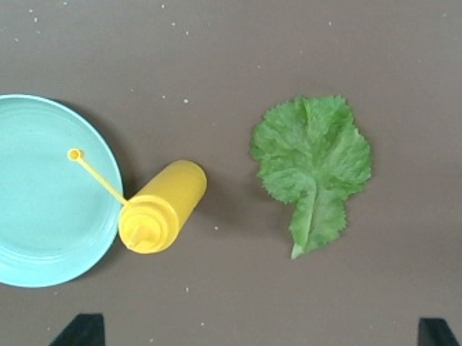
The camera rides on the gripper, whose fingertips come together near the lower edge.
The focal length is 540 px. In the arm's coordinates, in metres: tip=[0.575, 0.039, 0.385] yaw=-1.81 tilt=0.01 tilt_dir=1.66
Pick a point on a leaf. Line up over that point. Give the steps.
Leaf: pixel (312, 153)
Going straight down, the gripper lands at: (291, 150)
Gap right in the image ~ 0.021 m
Gap up in the image ~ -0.004 m
Image right, in the arm's axes = (cos(yaw), sin(yaw)) = (cos(-1.81), sin(-1.81)) = (-0.237, -0.972)
Image up, in the arm's axes = (-sin(yaw), cos(yaw)) = (0.972, -0.237)
Move = gap right * image right + gap up * image up = 0.021 * (-0.237, -0.972) + (-0.004) * (0.972, -0.237) = (-0.009, -0.019) m
Target = tip + move = (0.575, 0.039) + (-0.009, -0.019) = (0.566, 0.020) m
Length of the move = sqrt((-0.009)**2 + (-0.019)**2) = 0.021 m
Already lined up (within 0.02 m)? 0.021 >= 0.02, so no
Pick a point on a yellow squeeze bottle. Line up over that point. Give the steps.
Yellow squeeze bottle: pixel (155, 215)
Going straight down, the gripper lands at: (291, 150)
Gap right in the image ~ -0.100 m
Gap up in the image ~ -0.029 m
Image right, in the arm's axes = (cos(yaw), sin(yaw)) = (cos(-1.81), sin(-1.81)) = (-0.237, -0.972)
Image up, in the arm's axes = (-sin(yaw), cos(yaw)) = (0.972, -0.237)
Move = gap right * image right + gap up * image up = -0.100 * (-0.237, -0.972) + (-0.029) * (0.972, -0.237) = (-0.004, 0.104) m
Target = tip + move = (0.575, 0.039) + (-0.004, 0.104) = (0.571, 0.143) m
Length of the move = sqrt((-0.004)**2 + 0.104**2) = 0.104 m
Already lined up (within 0.02 m)? 0.104 >= 0.02, so no
